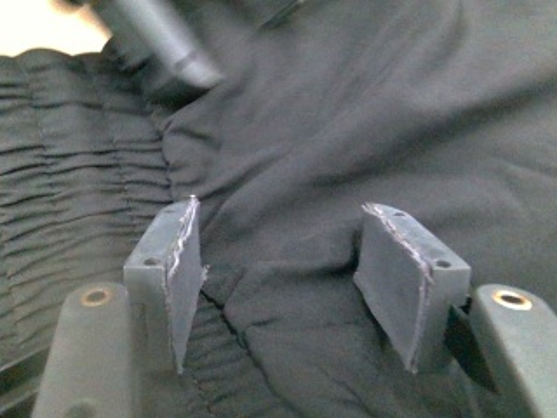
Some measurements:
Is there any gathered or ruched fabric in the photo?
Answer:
Yes, the fabric on the left side is gathered into rows of puckers.
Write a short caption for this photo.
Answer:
Gripper fingers over dark clothing
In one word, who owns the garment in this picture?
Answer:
Unknown
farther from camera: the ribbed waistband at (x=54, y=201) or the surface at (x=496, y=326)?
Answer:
The ribbed waistband at (x=54, y=201).
